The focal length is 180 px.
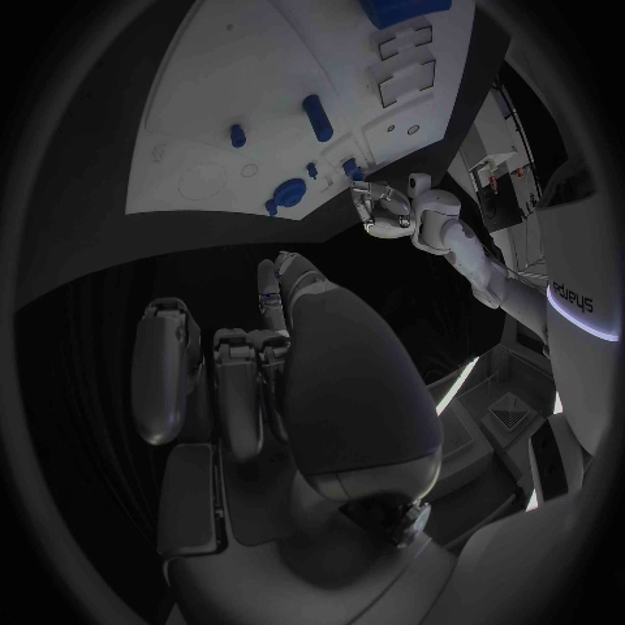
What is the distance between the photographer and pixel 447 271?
1.018m

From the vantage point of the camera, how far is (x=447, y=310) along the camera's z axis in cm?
105.7

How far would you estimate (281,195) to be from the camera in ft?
0.893

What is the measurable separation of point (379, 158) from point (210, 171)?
11.36 inches

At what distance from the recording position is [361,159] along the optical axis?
0.253m

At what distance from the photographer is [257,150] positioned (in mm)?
171

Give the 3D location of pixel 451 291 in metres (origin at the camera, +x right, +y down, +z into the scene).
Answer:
(1.068, -0.121, 1.034)

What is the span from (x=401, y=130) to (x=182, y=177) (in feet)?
1.027

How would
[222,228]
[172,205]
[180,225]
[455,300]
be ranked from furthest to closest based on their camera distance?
[455,300] → [222,228] → [180,225] → [172,205]

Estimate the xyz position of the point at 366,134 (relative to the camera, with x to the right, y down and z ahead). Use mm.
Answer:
(85, -204, 194)

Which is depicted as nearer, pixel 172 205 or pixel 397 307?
pixel 172 205

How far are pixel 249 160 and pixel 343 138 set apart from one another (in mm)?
133

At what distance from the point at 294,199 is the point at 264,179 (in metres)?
0.071

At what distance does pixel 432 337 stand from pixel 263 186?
1356 mm

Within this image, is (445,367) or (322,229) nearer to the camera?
(322,229)

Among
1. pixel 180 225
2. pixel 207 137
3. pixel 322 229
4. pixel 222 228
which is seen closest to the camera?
pixel 207 137

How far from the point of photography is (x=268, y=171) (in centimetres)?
21.9

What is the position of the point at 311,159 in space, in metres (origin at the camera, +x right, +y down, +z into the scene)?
(0.007, -0.187, 0.230)

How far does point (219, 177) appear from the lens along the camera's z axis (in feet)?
0.614

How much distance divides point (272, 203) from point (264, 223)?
0.340 feet

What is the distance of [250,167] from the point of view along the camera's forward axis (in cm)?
19.6

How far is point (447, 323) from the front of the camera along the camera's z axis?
3.512 feet

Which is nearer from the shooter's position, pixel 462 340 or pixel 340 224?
pixel 340 224
